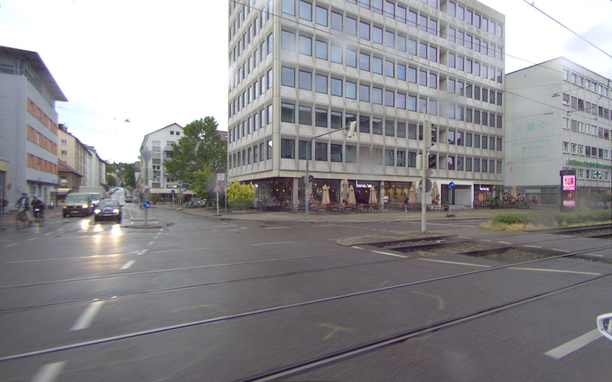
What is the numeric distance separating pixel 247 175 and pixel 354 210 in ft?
45.0

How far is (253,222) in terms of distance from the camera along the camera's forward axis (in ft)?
59.3

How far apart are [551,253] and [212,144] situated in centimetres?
5443

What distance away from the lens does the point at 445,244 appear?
10.1m

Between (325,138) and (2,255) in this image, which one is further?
(325,138)

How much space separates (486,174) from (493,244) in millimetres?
42305

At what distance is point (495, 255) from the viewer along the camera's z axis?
8.50 metres

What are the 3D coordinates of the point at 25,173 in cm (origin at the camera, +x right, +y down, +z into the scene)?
(-3199, -213, 3544)

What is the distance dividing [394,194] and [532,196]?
21.7 metres

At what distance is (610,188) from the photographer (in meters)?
52.2

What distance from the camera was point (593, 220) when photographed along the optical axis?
744 inches

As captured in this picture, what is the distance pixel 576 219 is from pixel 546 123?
32.4m

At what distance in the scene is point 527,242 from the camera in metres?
9.70

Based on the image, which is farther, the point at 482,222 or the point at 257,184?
the point at 257,184

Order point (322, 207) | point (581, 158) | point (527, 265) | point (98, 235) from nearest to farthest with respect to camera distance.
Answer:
point (527, 265), point (98, 235), point (322, 207), point (581, 158)

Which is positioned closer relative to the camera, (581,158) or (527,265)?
(527,265)

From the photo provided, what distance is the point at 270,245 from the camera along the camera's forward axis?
28.0 feet

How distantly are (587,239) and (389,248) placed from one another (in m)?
7.53

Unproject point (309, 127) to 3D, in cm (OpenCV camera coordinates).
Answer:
(15, -624, 3106)

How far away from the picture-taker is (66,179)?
2535 inches

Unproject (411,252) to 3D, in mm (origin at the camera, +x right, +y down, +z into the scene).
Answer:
(2601, 1441, 7872)

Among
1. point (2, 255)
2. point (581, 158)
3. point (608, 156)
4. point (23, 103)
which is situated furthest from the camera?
point (608, 156)

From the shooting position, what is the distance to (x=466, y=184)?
39.2m
